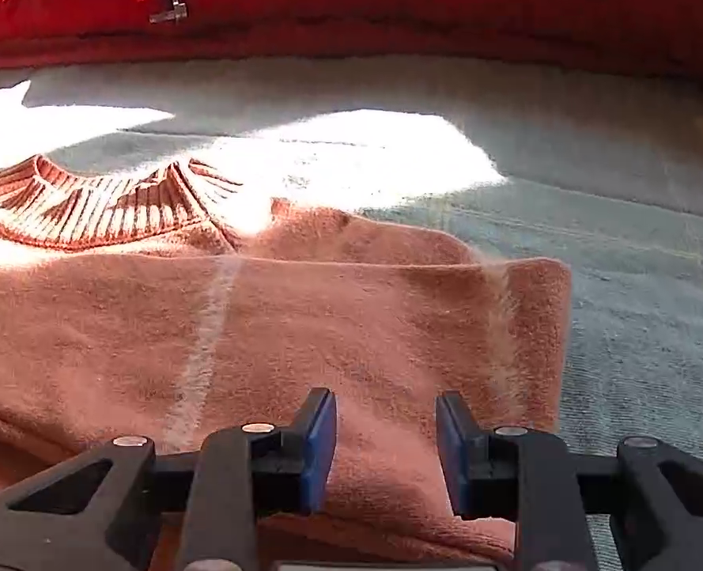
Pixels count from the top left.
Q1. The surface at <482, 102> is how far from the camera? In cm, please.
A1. The surface at <482, 102> sits about 43.9 cm away.

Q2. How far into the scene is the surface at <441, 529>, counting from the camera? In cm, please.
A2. 14.8 cm.

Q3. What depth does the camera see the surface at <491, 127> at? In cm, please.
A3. I'd estimate 40.7 cm.

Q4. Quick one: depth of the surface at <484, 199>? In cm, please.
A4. The surface at <484, 199> sits about 33.9 cm away.

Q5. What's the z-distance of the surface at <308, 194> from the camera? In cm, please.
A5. Close to 34.4 cm.

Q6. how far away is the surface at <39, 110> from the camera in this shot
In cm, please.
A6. 47.4 cm, roughly.

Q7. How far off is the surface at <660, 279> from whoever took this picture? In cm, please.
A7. Around 29.0 cm.

